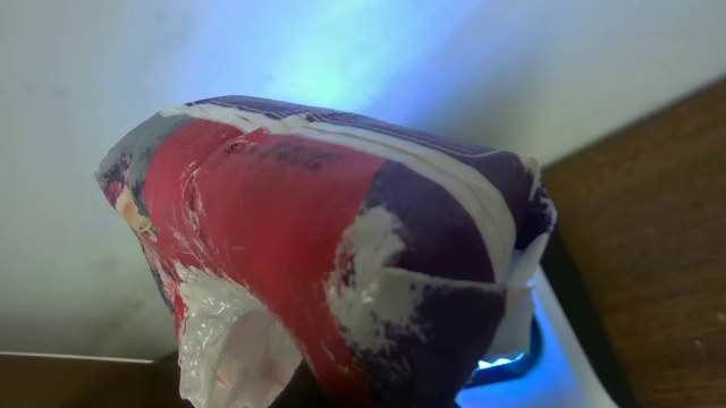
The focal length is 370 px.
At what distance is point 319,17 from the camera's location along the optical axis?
14.9cm

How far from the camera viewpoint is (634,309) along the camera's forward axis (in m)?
0.165

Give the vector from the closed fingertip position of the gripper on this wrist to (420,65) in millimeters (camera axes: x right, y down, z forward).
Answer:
(28, -98, 74)

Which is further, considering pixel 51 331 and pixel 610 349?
pixel 51 331

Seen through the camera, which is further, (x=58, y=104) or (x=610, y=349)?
(x=58, y=104)

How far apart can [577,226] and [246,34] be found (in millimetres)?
190

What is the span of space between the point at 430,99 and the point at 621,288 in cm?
12.8

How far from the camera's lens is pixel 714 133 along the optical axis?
0.539 ft

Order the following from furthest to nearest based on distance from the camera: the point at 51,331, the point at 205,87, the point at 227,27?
1. the point at 51,331
2. the point at 205,87
3. the point at 227,27

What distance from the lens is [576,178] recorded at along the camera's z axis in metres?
0.206

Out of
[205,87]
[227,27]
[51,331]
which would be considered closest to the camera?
[227,27]

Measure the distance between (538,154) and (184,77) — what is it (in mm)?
200

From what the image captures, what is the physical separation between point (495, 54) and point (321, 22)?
0.079 metres

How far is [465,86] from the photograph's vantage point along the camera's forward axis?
7.08 inches

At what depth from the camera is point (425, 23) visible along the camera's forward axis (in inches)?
5.97

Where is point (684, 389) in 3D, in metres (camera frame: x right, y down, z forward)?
(0.129, 0.074, 0.145)

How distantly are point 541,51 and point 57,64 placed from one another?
0.218m

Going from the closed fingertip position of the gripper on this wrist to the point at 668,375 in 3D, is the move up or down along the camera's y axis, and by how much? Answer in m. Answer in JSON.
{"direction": "down", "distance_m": 0.036}

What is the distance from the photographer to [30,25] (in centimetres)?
14.9

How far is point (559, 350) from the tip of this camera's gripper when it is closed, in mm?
75

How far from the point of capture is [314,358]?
61mm

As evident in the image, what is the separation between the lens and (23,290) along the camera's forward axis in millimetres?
400

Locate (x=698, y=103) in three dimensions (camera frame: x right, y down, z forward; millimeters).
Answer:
(160, -47, 172)

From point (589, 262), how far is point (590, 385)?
0.272 ft

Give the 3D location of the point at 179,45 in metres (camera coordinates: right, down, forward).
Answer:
(-0.078, -0.068, 0.158)

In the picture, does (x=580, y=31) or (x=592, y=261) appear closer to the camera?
(x=580, y=31)

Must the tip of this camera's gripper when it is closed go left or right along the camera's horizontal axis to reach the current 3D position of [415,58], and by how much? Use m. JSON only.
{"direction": "right", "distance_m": 0.026}
